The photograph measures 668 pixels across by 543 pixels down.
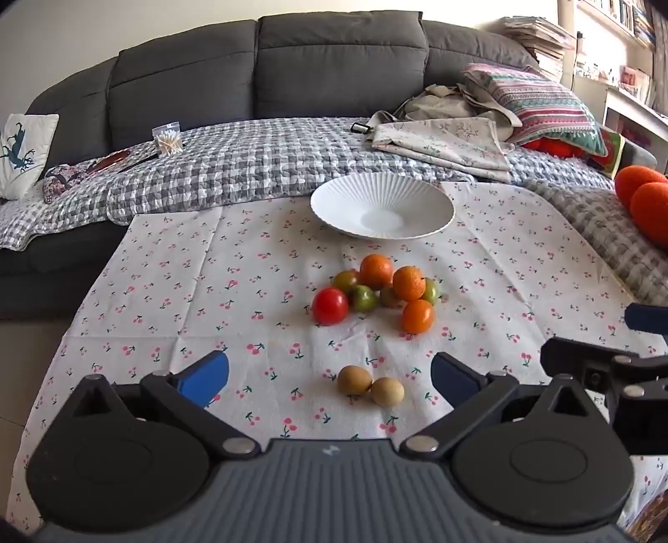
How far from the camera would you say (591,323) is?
282mm

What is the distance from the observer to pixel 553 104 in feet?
1.901

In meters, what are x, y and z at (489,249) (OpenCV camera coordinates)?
(0.235, -0.046, 0.413)

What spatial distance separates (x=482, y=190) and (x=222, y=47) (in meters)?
0.971

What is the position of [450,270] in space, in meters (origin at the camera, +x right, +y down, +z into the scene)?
(0.156, -0.013, 0.379)

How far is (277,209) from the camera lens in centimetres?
51.3

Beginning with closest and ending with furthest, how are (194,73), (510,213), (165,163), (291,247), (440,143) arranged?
(291,247) < (510,213) < (165,163) < (440,143) < (194,73)

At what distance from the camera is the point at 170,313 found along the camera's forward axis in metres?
0.337

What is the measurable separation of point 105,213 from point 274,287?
17.69 inches

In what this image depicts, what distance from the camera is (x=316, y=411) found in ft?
0.806

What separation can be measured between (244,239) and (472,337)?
33.9 centimetres

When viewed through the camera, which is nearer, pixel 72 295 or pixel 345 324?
pixel 345 324

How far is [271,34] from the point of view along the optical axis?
0.838 meters

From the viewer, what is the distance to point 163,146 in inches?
24.80

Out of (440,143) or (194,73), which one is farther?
(194,73)

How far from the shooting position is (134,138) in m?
0.880

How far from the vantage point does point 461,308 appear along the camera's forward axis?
32.7 centimetres

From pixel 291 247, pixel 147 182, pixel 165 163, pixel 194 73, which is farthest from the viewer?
pixel 194 73

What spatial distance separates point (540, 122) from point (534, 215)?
358 millimetres

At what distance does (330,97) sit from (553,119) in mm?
677

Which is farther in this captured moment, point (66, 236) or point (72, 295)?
point (72, 295)

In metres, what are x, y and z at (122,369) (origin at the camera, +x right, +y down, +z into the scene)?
(-0.226, 0.096, 0.273)

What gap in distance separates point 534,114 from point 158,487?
36.02 inches
